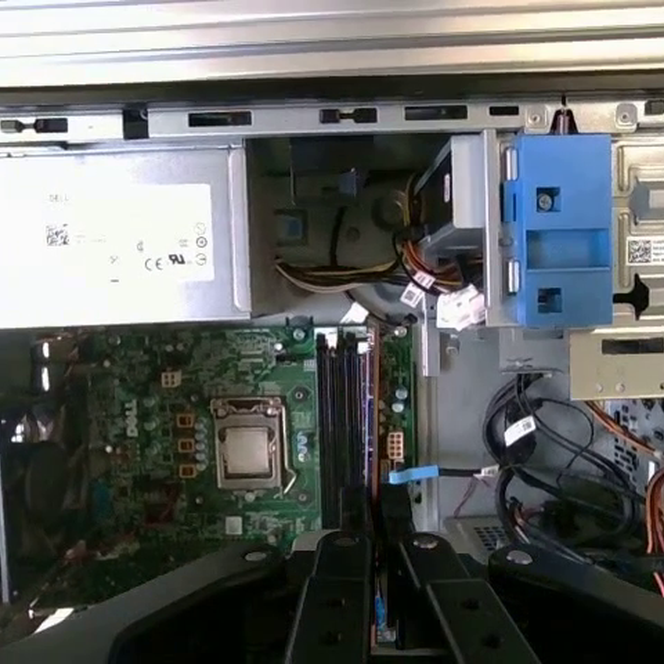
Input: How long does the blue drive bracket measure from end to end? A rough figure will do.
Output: about 81 mm
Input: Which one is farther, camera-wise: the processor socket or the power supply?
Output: the processor socket
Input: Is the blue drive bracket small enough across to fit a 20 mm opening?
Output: nope
